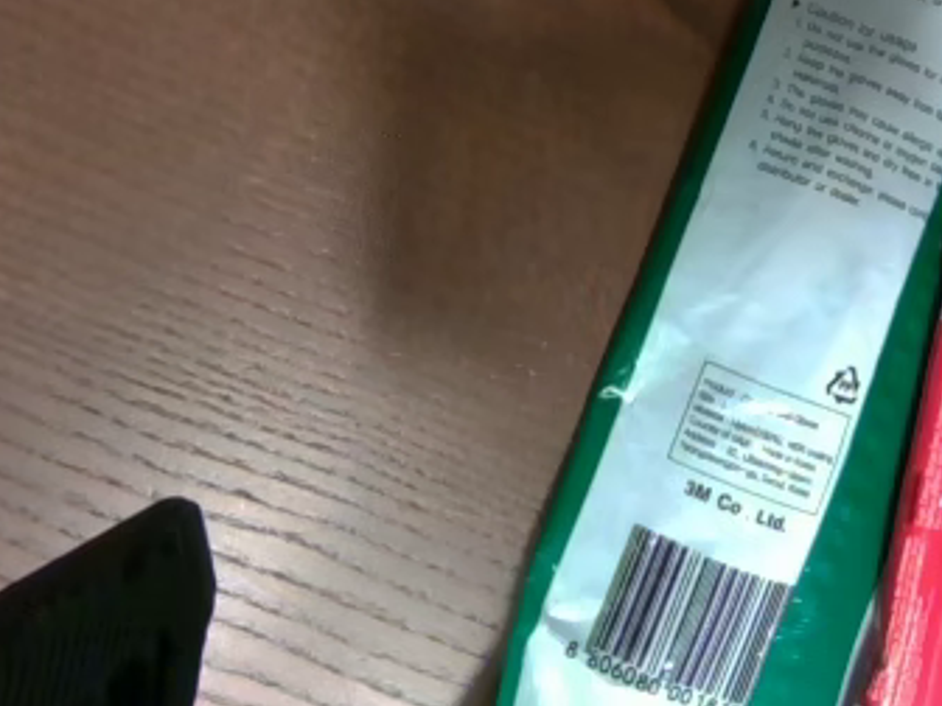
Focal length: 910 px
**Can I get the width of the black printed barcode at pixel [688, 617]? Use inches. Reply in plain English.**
Around 1.4 in across.

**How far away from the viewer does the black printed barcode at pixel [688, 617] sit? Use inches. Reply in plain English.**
7.6 in.

